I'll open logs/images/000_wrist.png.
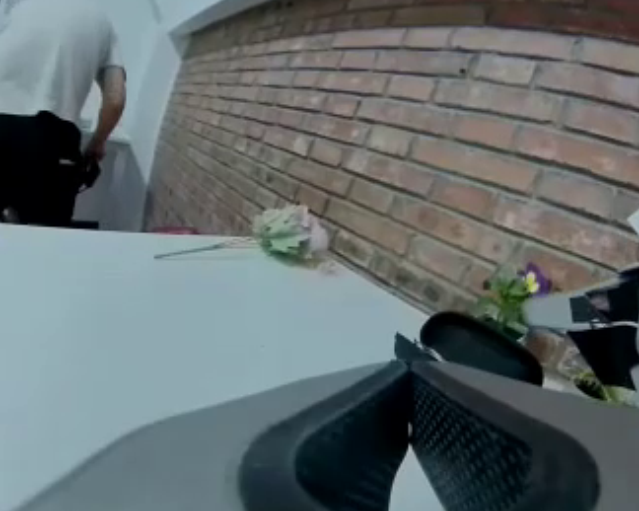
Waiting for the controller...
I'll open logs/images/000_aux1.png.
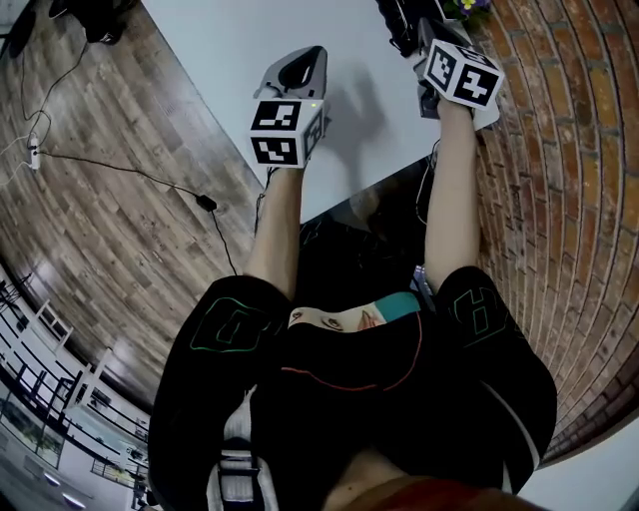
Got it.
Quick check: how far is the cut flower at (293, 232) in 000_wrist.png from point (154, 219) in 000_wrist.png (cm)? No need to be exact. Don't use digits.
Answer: one hundred fifty-nine centimetres
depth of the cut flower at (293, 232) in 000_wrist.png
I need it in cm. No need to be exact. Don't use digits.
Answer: fifty-six centimetres
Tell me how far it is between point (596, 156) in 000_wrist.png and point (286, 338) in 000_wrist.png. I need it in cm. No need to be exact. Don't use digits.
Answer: forty-nine centimetres
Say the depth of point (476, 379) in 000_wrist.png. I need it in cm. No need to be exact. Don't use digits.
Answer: nine centimetres
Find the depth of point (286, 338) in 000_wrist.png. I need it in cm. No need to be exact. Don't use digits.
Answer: thirty-six centimetres
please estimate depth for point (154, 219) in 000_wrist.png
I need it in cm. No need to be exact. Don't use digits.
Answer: one hundred eighty-one centimetres
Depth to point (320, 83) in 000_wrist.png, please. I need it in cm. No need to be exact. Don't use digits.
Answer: seventy-one centimetres
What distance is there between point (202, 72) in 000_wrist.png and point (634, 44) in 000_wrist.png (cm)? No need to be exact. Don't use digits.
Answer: one hundred seventy-seven centimetres
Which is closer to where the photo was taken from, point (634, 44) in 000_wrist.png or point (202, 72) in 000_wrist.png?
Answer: point (634, 44) in 000_wrist.png
